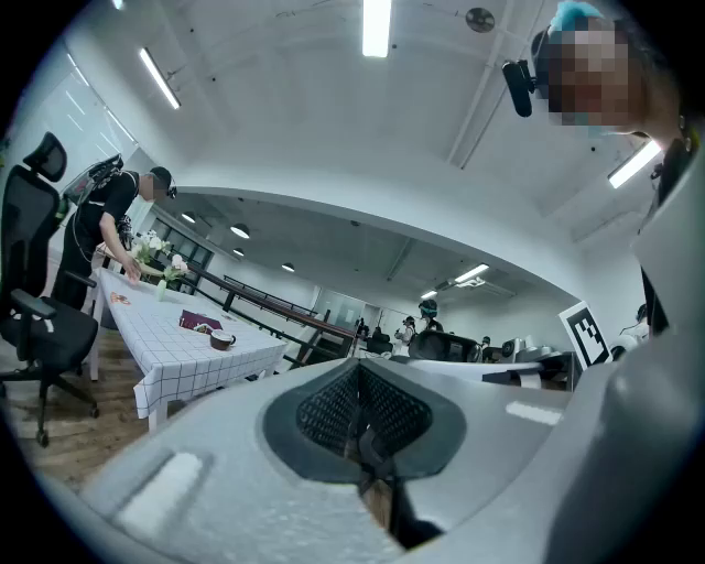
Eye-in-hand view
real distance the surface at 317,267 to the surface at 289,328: 2.49 m
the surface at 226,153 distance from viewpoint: 2.16 m
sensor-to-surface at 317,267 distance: 6.22 m
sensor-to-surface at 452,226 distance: 1.56 m
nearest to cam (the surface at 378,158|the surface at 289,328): The surface at 378,158
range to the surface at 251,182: 1.85 m
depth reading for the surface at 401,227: 1.64 m
